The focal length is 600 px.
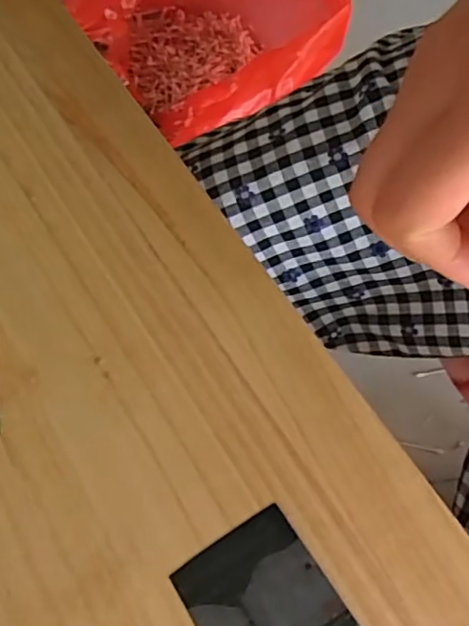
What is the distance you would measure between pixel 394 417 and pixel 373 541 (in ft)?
1.827

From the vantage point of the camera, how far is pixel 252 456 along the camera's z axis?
292 mm

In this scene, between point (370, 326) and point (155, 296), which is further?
point (370, 326)

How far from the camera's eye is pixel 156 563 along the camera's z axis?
10.89 inches

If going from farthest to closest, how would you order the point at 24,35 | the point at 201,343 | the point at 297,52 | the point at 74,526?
the point at 297,52 > the point at 24,35 > the point at 201,343 > the point at 74,526

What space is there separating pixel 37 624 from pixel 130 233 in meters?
0.196

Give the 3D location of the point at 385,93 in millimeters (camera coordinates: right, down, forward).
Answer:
(83, -121, 336)

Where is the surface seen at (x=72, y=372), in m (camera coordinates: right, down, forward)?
(-0.084, 0.030, 0.305)

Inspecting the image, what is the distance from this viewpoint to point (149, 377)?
0.305 meters

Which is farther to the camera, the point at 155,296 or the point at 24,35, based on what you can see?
the point at 24,35

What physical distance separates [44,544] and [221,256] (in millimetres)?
167

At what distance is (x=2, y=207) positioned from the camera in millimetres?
336

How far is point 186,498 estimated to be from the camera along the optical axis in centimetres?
28.6

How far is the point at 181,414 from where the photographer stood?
11.77 inches

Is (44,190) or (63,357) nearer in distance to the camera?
(63,357)

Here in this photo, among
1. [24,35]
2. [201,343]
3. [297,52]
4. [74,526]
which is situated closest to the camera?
[74,526]

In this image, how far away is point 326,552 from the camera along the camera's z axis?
27.7cm

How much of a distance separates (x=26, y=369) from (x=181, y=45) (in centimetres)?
85.9

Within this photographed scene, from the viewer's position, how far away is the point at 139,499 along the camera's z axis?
285mm

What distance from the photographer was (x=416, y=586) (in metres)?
0.273

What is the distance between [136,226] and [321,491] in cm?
16.9

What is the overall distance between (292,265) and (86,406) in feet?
0.508

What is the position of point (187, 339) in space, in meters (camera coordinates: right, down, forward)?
(-0.025, 0.014, 0.309)
